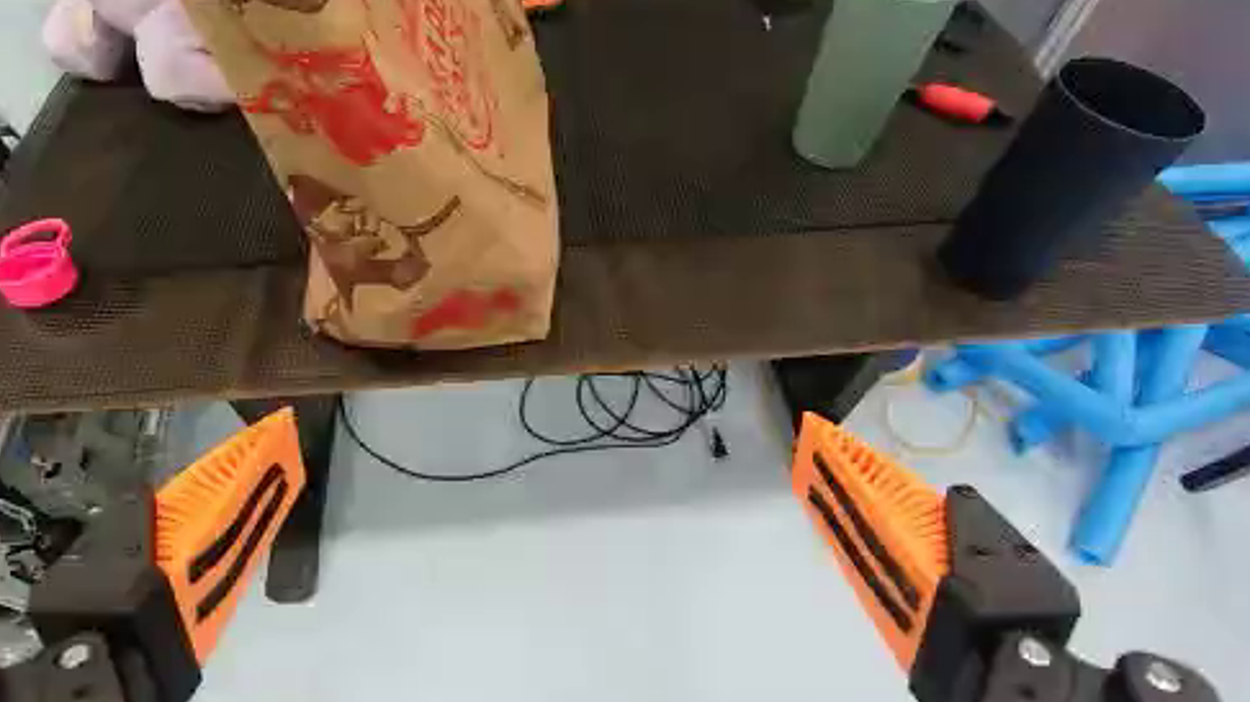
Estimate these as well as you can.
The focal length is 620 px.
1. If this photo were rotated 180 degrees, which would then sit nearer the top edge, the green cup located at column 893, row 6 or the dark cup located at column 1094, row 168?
the dark cup
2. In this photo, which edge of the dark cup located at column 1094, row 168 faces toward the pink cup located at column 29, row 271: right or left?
left
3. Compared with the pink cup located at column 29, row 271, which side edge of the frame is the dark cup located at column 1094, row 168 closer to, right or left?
right
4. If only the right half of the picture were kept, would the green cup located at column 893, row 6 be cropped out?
no
